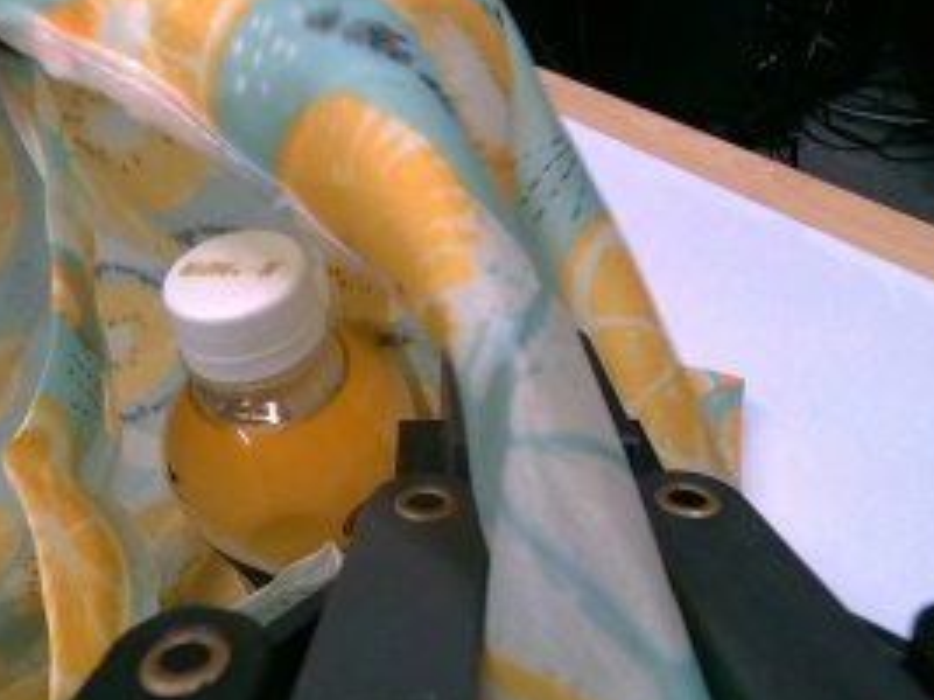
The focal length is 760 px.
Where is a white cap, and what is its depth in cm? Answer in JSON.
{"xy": [239, 292], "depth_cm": 14.7}
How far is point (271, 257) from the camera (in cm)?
15.3
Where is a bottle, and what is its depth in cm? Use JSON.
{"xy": [292, 400], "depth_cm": 15.8}
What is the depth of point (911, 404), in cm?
31.7
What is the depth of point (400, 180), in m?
0.083
